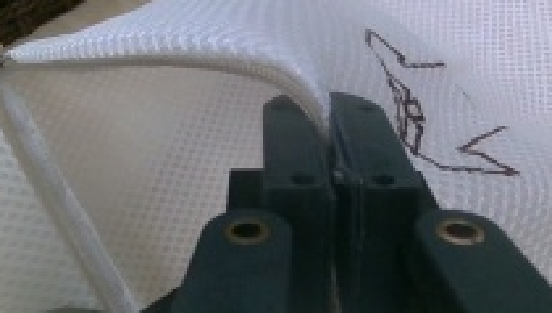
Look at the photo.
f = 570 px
Prompt: Depth reading at the surface at (103,88)?
[a] 317 mm
[b] 87 mm
[c] 166 mm
[d] 46 mm
Response: [c]

Prompt: At what distance from the camera does the surface at (161,103) appear?
[a] 172 mm
[b] 315 mm
Response: [a]

Prompt: What distance is the surface at (272,72) from the camera at?
[a] 196 mm
[b] 116 mm
Response: [b]

Prompt: Compared with the surface at (332,182), is the surface at (17,203) closer to the camera?
[a] No
[b] Yes
Response: [a]

Prompt: Is the surface at (490,272) further away from the camera than the surface at (6,195)?
[a] No
[b] Yes
Response: [a]

